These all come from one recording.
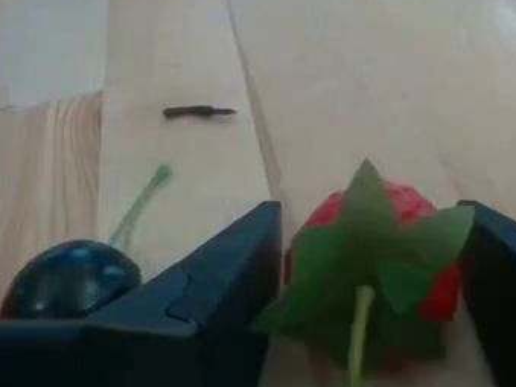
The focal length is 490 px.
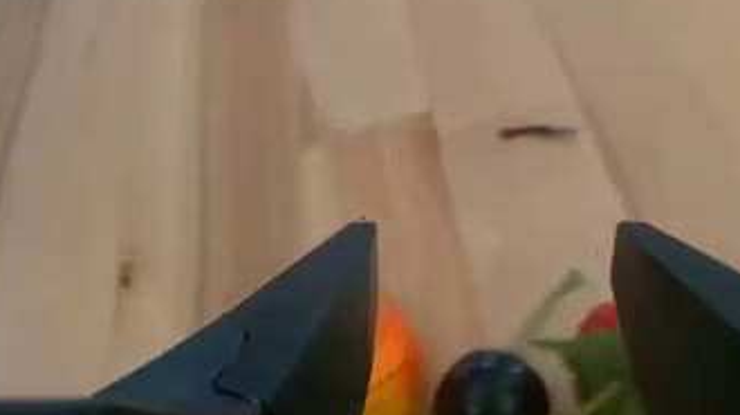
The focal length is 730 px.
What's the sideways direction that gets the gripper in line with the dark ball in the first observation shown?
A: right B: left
B: left
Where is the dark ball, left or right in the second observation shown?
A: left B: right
B: right
